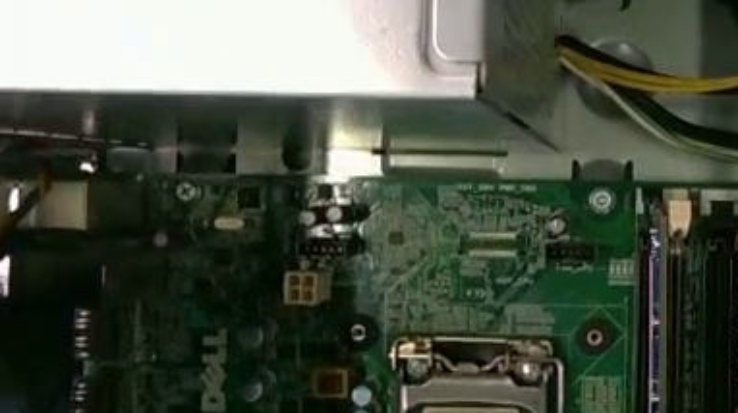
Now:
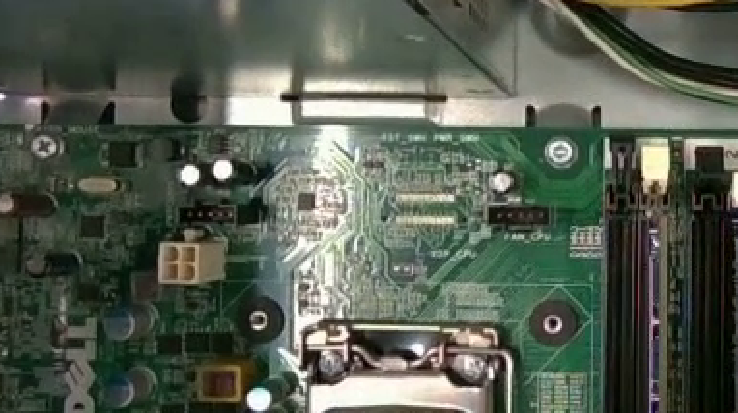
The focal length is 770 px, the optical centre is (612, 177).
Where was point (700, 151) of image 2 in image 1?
[715, 204]
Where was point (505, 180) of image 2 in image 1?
[560, 225]
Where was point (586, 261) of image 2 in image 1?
[621, 287]
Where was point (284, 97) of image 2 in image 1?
[375, 151]
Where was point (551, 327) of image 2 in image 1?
[593, 339]
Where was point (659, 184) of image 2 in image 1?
[682, 230]
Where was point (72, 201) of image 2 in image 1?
[207, 236]
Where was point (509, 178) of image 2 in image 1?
[562, 223]
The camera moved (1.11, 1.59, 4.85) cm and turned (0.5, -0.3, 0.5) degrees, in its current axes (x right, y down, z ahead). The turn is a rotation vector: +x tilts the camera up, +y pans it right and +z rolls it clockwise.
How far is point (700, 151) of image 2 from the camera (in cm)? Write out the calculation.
In image 1: (715, 204)
Lens distortion: small
With the camera's turn undone = (715, 204) rotated by (-0.5, 0.3, -0.5) degrees = (719, 210)
Disparity in y = 210 - 151 = 59 px
Pixels from centre = 210 - 177 = 33 px
Depth = (focal length · move down - pixels from centre · move ahead) / disparity = (770 · 1.59 - 33 · 4.85) / 59 = (1224.3 - 160.05) / 59 = 1064.25 / 59 = 18.0 cm
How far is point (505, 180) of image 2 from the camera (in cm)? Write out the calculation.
In image 1: (560, 225)
Lens distortion: small
With the camera's turn undone = (560, 225) rotated by (-0.5, 0.3, -0.5) degrees = (564, 232)
Disparity in x = 564 - 505 = 59 px
Pixels from centre = 564 - 612 = -48 px
Depth = (focal length · move right - pixels from centre · move ahead) / disparity = (770 · 1.11 - (-48) · 4.85) / 59 = (854.7 - (-232.8)) / 59 = 1087.5 / 59 = 18.4 cm
